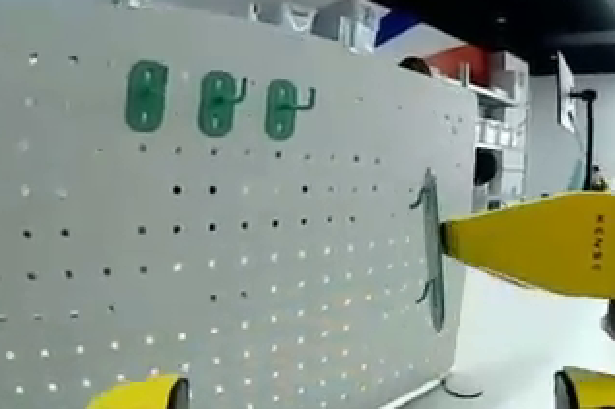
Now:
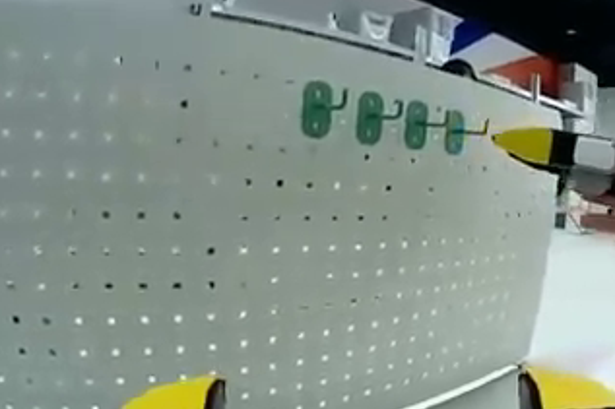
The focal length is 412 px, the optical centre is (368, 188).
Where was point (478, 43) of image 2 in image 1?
[405, 34]
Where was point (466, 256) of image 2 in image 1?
[369, 263]
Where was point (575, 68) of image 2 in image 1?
[505, 57]
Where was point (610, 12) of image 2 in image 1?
[541, 0]
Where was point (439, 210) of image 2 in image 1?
[328, 209]
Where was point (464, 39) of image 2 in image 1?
[390, 30]
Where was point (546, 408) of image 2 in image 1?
on the gripper
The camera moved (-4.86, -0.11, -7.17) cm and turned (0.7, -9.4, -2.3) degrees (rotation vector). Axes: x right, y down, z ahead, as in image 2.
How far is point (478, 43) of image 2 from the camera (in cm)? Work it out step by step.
In image 1: (405, 34)
Lens distortion: too large to triangulate
Estimated depth ≈ 402.1 cm
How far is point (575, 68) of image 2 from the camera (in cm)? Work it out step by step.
In image 1: (505, 57)
Lens distortion: too large to triangulate
Estimated depth ≈ 457.7 cm
